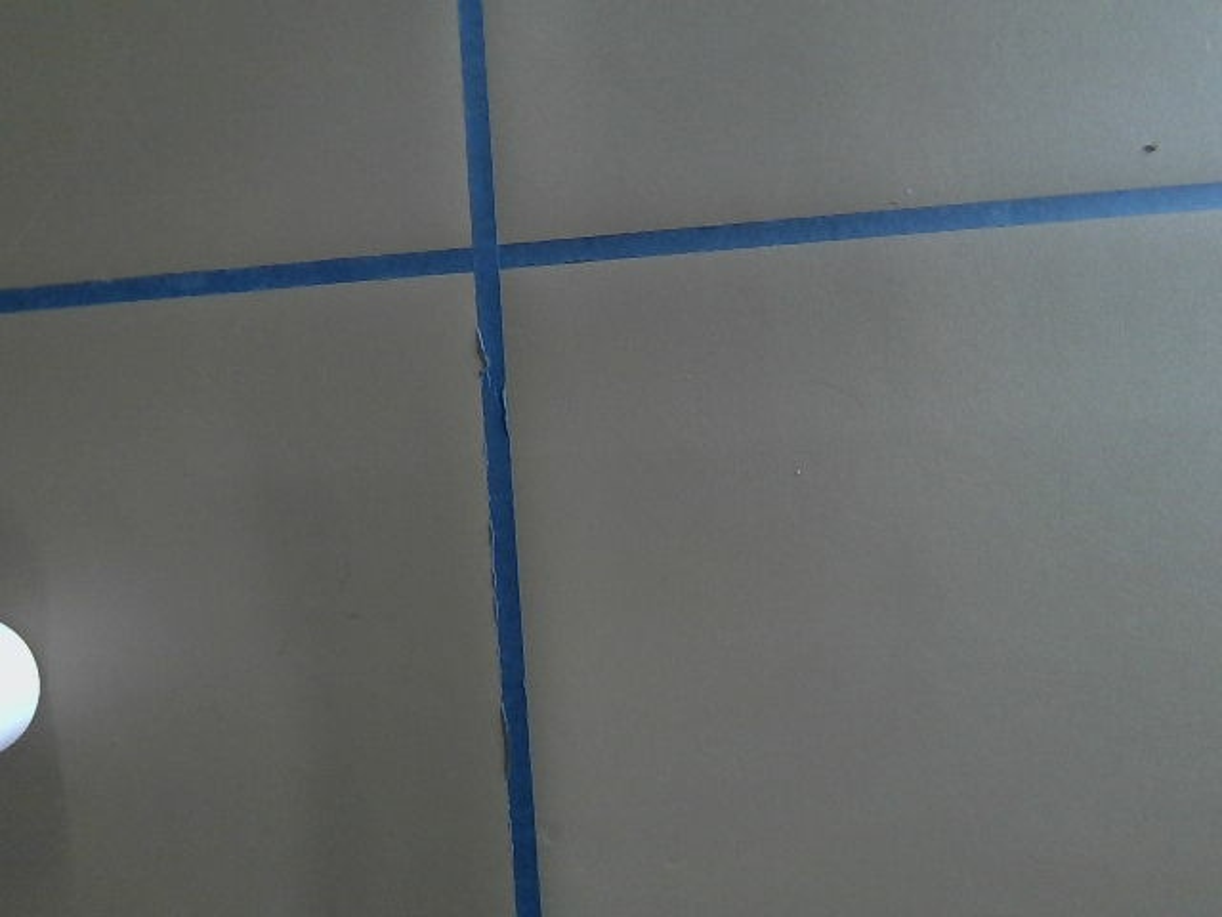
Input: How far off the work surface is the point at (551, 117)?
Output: Roughly 0.000 metres.
